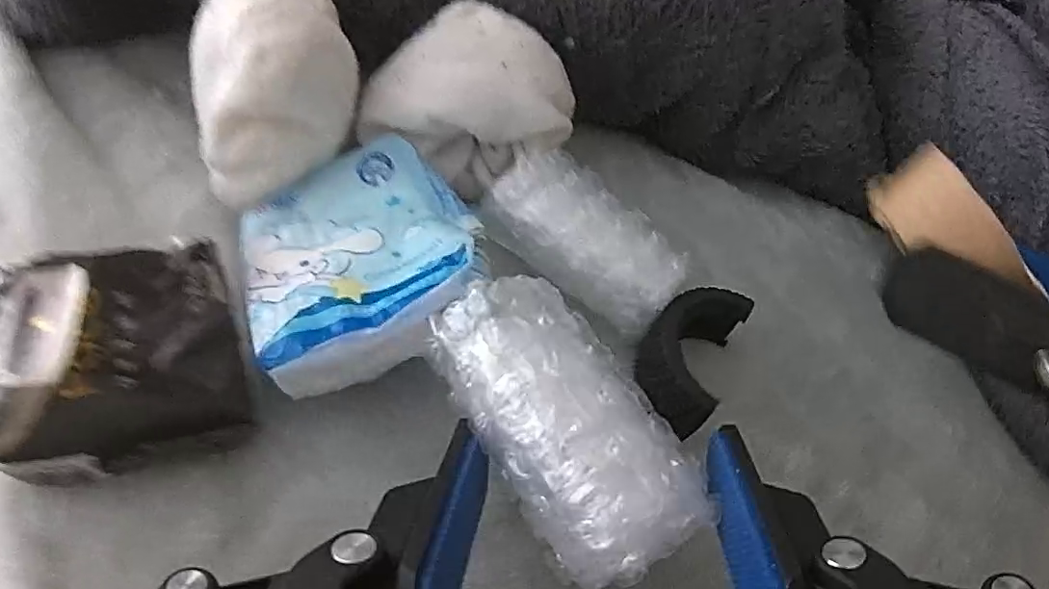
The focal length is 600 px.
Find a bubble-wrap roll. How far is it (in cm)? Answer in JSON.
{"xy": [572, 430], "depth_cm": 10.2}
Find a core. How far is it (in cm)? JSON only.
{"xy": [937, 214], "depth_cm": 10.4}
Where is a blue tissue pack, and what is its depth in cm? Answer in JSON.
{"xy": [355, 276], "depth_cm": 12.6}
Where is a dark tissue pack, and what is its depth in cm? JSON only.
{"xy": [100, 351], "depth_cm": 8.8}
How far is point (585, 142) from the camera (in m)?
0.235
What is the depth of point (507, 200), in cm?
16.6
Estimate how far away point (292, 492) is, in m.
0.112
